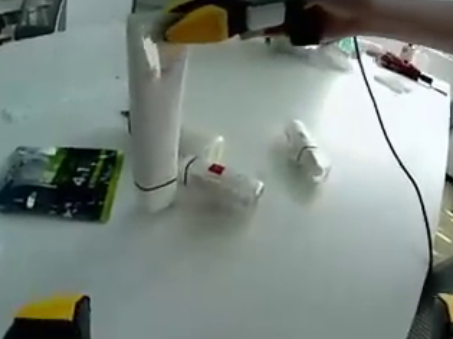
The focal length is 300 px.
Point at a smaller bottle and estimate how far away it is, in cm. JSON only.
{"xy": [232, 188], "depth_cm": 31.1}
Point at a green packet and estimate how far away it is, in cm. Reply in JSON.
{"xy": [55, 181], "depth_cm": 27.5}
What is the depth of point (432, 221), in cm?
36.9
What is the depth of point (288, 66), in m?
0.840
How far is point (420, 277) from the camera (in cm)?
28.0
